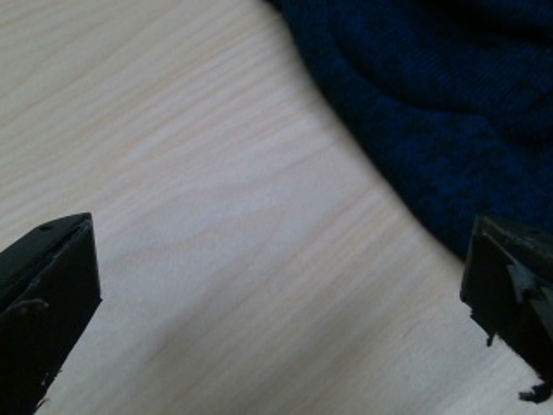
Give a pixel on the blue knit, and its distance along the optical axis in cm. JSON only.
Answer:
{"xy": [484, 95], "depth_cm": 15.5}

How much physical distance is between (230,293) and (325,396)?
1.77 inches

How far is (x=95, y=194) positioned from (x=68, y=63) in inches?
2.97

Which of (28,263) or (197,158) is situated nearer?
(28,263)

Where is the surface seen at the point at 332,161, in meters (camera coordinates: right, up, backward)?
(0.023, 0.019, -0.158)

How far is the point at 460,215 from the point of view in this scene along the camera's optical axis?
0.142 m

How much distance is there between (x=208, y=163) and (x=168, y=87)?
0.148 ft

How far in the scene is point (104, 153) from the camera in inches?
5.98

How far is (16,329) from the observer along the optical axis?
58 millimetres

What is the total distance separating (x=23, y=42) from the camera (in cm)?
17.5

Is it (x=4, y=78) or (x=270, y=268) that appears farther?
(x=4, y=78)

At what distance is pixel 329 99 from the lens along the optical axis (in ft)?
0.561

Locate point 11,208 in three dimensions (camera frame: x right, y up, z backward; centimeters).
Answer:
(-10.4, 0.0, -13.9)

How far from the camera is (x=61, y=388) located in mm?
115

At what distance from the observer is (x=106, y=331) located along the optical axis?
4.83 inches

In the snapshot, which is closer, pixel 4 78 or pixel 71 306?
pixel 71 306

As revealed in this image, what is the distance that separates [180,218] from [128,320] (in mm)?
41

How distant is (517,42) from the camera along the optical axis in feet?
0.539
